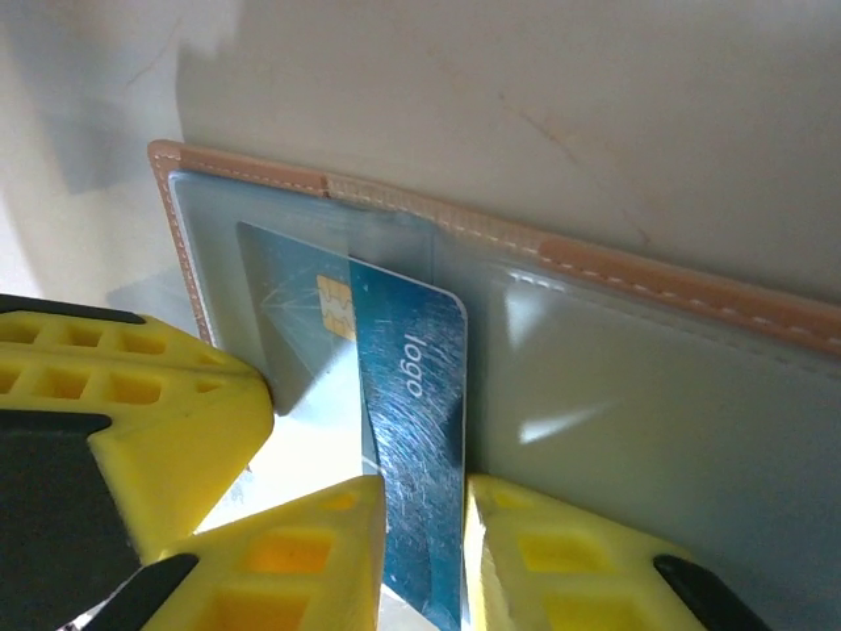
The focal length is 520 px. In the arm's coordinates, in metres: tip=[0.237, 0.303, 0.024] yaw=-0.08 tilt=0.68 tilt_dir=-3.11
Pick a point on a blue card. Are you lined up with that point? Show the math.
Blue card: pixel (411, 381)
Where the gripper would land if lowered vertically: (429, 495)
Gap right in the image ≈ -0.005 m
Gap up in the image ≈ 0.024 m
Image right, in the arm's axes = (cos(yaw), sin(yaw)) = (cos(-0.08), sin(-0.08)) = (0.997, -0.080)
Image up, in the arm's axes = (-sin(yaw), cos(yaw)) = (0.080, 0.997)
Move = gap right × image right + gap up × image up = -0.005 × (0.997, -0.080) + 0.024 × (0.080, 0.997) = (-0.003, 0.024) m
New position = tip + move = (0.237, 0.303) + (-0.003, 0.024) = (0.234, 0.327) m
Length of the move = √((-0.003)² + 0.024²) = 0.024 m
Lined up (within 0.02 m)? 0.024 ≥ 0.02, so no
